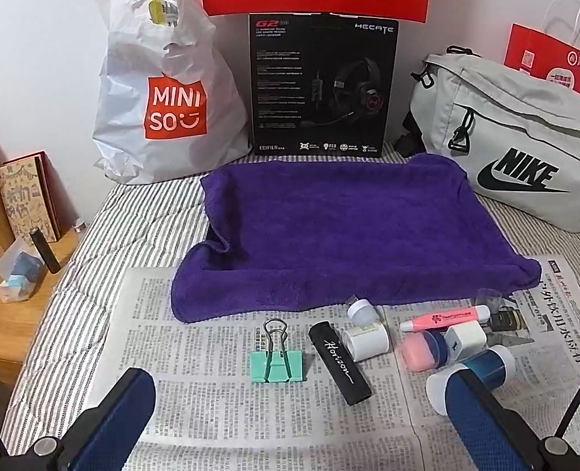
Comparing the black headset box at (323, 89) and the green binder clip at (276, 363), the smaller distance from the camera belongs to the green binder clip.
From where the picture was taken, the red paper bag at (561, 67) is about 40.7 cm away.
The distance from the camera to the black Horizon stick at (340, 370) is 26.0 cm.
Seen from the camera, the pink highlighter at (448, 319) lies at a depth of 28.5 cm.
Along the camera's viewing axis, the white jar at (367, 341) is 26.7 cm out.
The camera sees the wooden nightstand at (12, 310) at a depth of 52.8 cm.
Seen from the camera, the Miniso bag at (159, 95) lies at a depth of 41.3 cm.
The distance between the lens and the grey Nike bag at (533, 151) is 39.5 cm.
